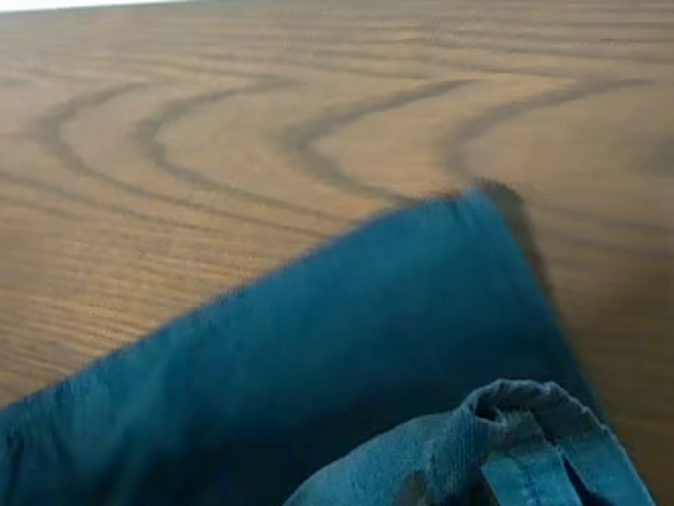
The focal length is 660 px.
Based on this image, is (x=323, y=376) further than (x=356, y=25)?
No

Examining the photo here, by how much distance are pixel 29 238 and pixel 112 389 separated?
5.23 inches

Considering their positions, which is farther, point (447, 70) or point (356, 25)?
point (356, 25)

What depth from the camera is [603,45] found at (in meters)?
0.312

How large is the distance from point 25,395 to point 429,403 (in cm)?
24.3

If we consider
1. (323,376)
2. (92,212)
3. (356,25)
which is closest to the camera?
(323,376)

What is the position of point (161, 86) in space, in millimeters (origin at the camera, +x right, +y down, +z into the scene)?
(-107, -104, 439)

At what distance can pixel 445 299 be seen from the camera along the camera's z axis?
30.6 centimetres

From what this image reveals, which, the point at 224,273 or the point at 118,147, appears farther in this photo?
the point at 118,147

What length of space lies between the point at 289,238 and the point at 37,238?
0.180 m

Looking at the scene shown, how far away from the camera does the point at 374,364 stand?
312 millimetres

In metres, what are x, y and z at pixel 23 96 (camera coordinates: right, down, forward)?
(-0.212, -0.107, 0.495)

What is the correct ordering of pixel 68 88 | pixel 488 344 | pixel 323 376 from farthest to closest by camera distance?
1. pixel 68 88
2. pixel 323 376
3. pixel 488 344

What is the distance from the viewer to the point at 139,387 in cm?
36.1

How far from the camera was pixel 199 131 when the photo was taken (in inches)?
16.20

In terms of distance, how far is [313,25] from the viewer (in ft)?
1.312

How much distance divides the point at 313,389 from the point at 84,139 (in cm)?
24.2

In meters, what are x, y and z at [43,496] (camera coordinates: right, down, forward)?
(-0.149, 0.126, 0.360)

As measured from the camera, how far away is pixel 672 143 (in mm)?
281

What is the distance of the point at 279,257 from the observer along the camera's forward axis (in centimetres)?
35.6

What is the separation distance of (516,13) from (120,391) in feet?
0.945

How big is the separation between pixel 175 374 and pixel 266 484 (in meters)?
0.077

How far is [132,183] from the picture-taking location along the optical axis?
42.1 centimetres
